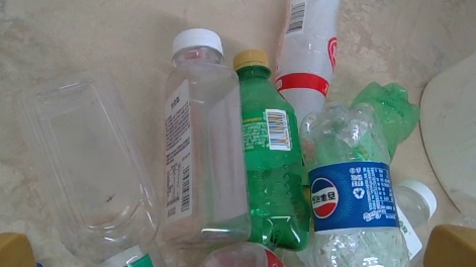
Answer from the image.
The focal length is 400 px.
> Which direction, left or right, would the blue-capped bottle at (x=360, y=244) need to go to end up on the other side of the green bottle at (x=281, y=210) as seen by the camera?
left
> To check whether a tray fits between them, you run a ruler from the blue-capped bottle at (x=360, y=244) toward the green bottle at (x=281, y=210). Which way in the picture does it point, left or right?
left
